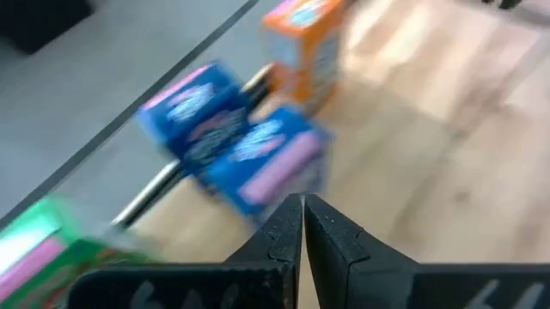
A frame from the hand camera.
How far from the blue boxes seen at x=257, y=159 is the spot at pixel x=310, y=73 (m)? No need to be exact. Roughly 0.14 metres in a straight line.
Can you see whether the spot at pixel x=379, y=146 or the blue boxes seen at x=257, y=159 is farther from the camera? The spot at pixel x=379, y=146 sits farther back.
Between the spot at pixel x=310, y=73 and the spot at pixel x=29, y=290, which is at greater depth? The spot at pixel x=310, y=73, by depth.
